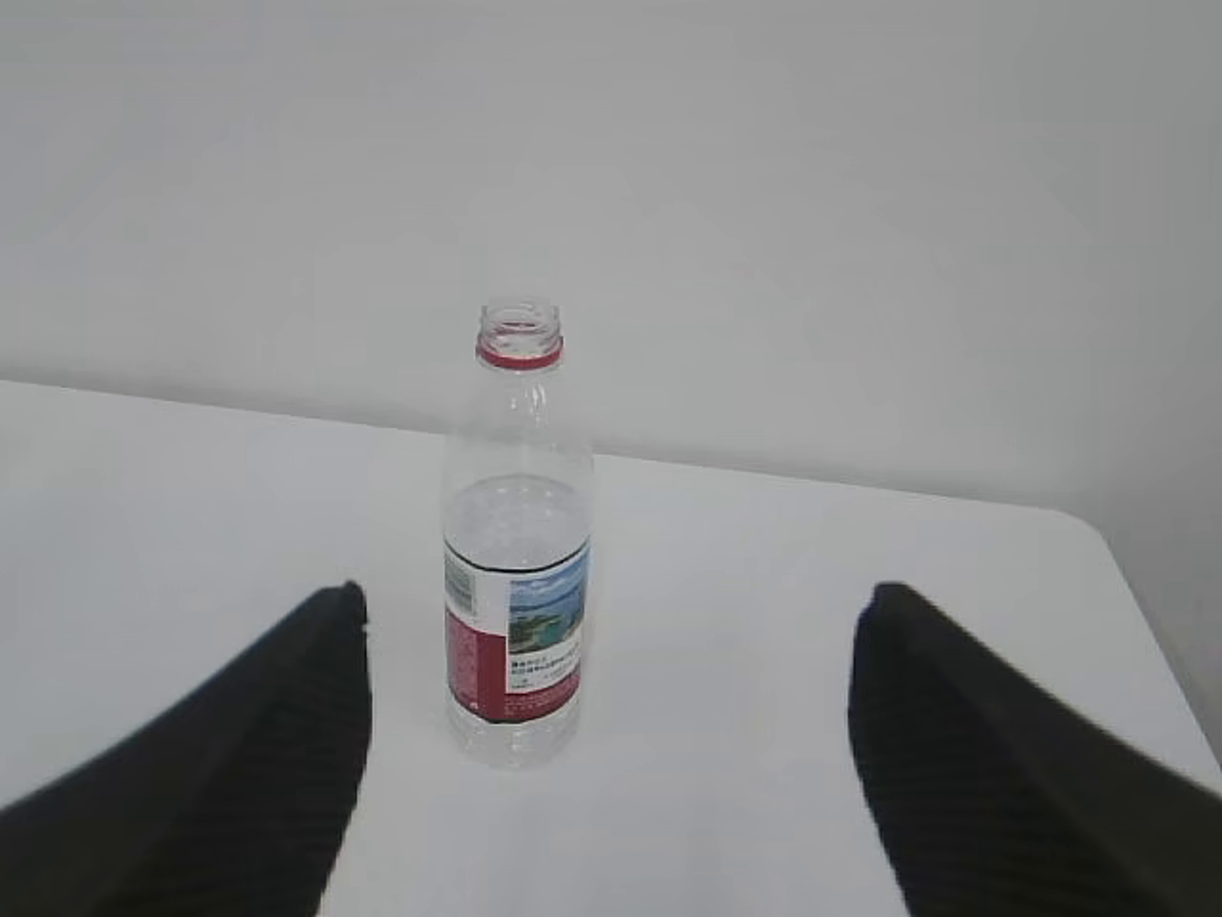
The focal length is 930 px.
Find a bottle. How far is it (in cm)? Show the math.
Position in the image: (520, 459)
Edge pixels: (443, 533), (589, 533)
Size in the image = 589 - 443 = 146 px
Actual size ≈ 5.8 cm
Distance = focal length · actual size / size in the image = 930 · 5.8 / 146 = 36.9 cm
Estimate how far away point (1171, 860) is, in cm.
6.5
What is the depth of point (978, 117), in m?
0.517
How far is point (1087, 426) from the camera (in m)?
0.621
